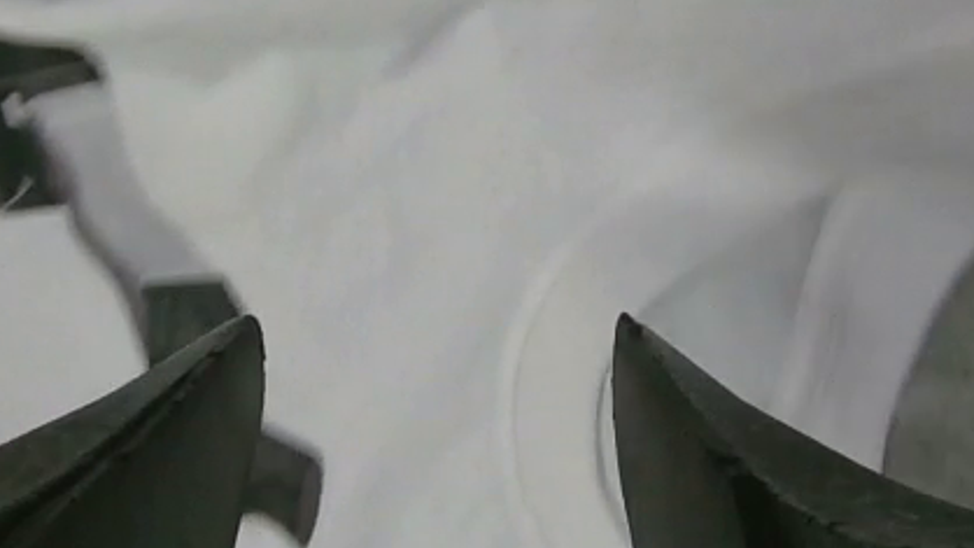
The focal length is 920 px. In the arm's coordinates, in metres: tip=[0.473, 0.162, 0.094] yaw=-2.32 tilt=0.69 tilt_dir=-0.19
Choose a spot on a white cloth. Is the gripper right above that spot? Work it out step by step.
White cloth: pixel (511, 1)
Where the gripper would land: (576, 219)
Error right in the image: about -0.016 m
Error up in the image: about 0.049 m
Image right, in the arm's axes = (cos(yaw), sin(yaw)) = (cos(-2.32), sin(-2.32)) = (-0.681, -0.732)
Image up, in the arm's axes = (-sin(yaw), cos(yaw)) = (0.732, -0.681)
Move = error right * image right + error up * image up = -0.016 * (-0.681, -0.732) + 0.049 * (0.732, -0.681) = (0.047, -0.022) m
Target = tip + move = (0.473, 0.162) + (0.047, -0.022) = (0.520, 0.140) m
Distance to move = sqrt(0.047^2 + (-0.022)^2) = 0.052 m
Lined up (within 0.02 m)? 0.052 >= 0.02, so no
